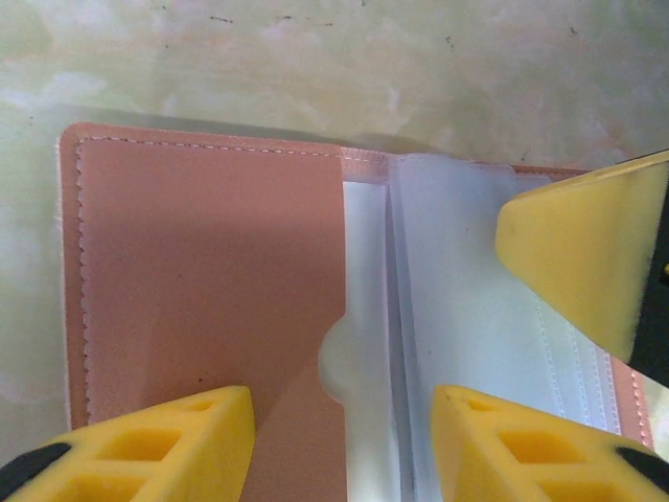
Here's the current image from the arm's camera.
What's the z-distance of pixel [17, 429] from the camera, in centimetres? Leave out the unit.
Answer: 8.2
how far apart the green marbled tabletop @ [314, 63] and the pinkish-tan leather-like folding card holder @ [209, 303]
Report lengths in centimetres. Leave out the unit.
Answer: 6.8
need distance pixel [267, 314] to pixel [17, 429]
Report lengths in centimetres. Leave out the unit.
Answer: 5.4
